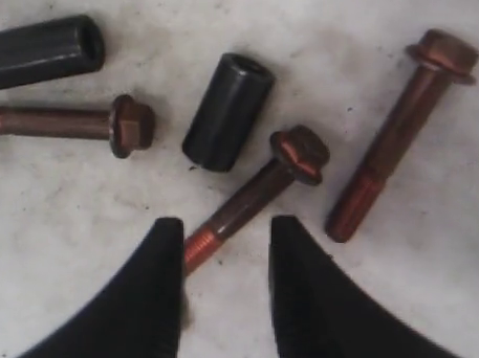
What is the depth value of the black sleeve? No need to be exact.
0.15 metres.

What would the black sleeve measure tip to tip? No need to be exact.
0.04 metres.

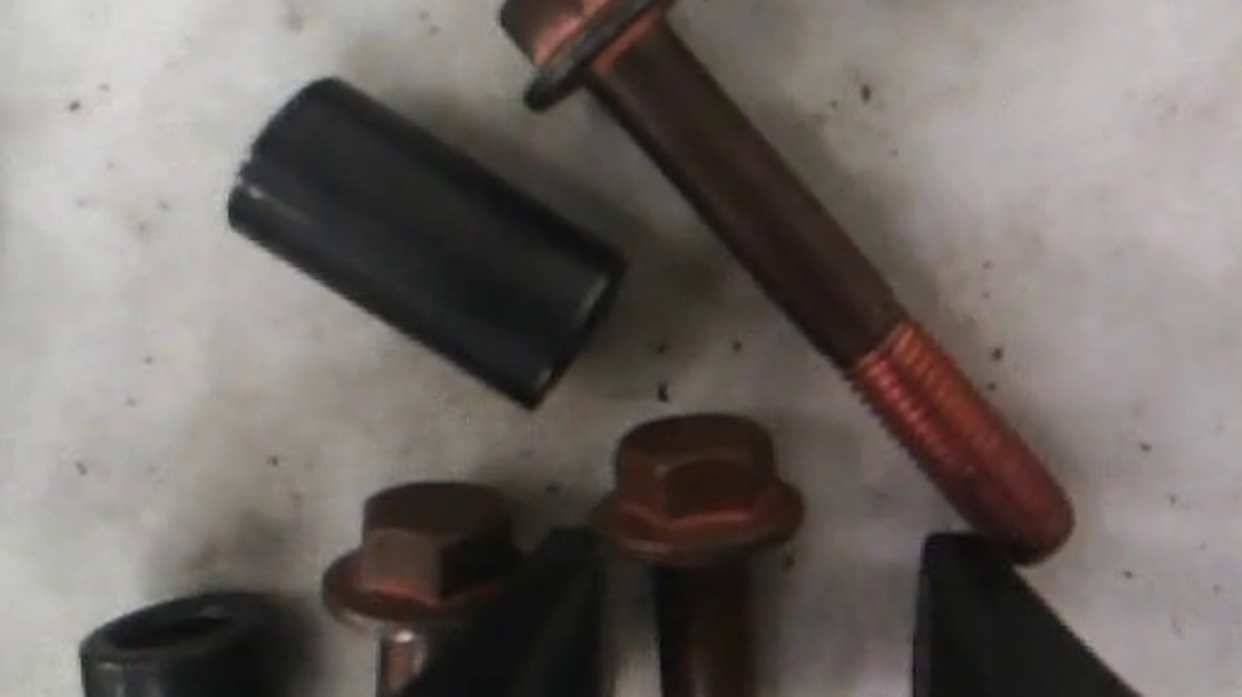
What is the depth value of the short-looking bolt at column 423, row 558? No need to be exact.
0.11 metres.

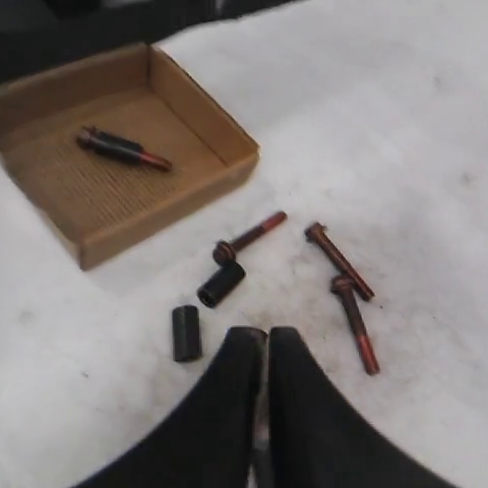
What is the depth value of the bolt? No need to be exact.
0.36 metres.

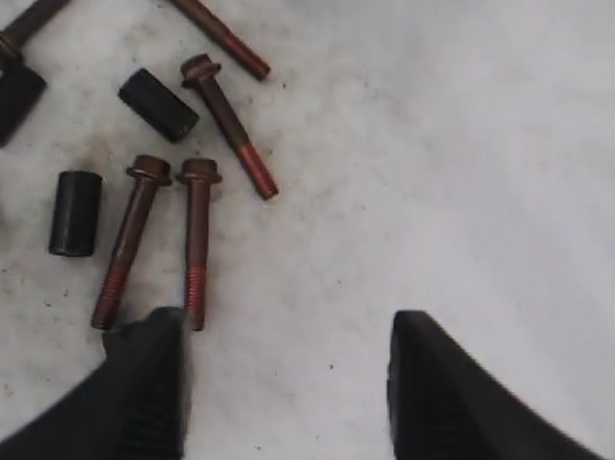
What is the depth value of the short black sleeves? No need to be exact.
0.26 metres.

